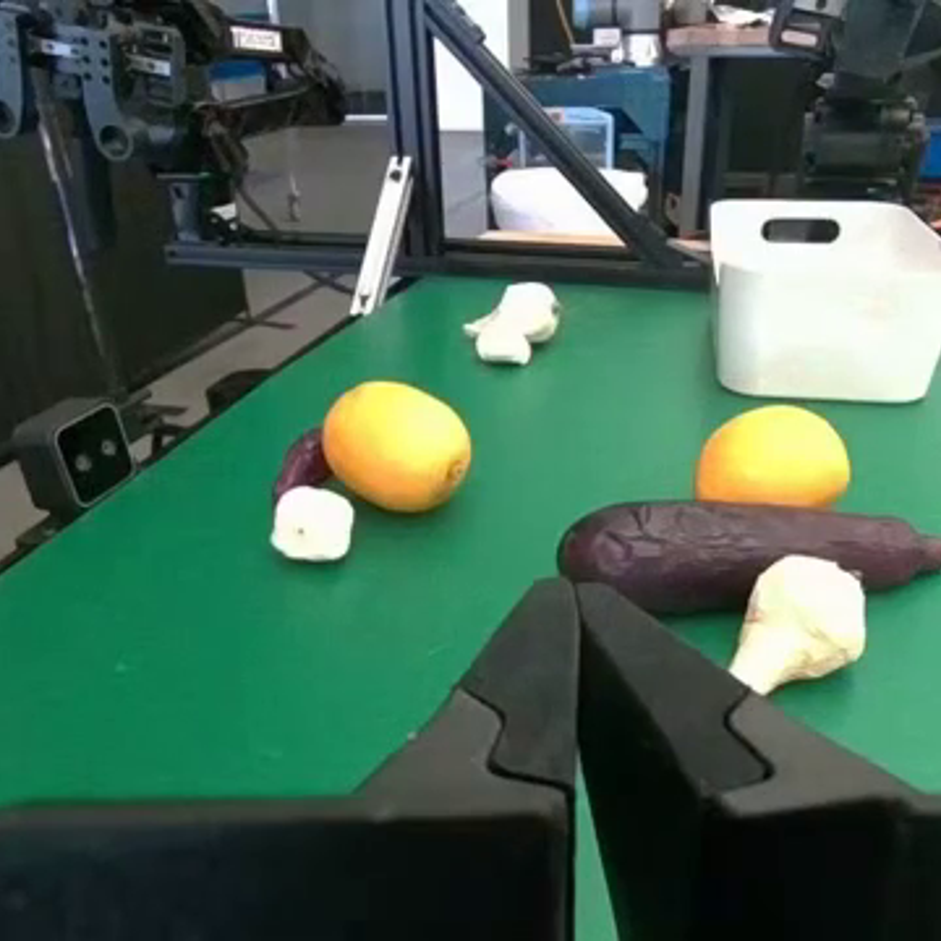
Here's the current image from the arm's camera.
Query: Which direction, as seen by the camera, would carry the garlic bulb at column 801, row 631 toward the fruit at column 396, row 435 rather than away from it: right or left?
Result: left
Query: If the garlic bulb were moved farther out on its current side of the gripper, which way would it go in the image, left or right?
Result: right
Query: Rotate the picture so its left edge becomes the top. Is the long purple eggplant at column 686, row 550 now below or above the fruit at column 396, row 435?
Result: below
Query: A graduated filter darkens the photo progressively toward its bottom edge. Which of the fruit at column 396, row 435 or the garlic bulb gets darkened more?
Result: the garlic bulb
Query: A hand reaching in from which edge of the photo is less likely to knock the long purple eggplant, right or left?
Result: left
